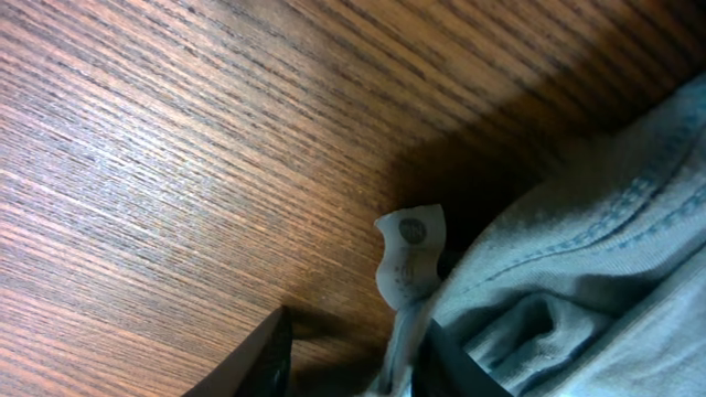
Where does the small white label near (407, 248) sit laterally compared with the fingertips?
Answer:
Around 1.3 centimeters right.
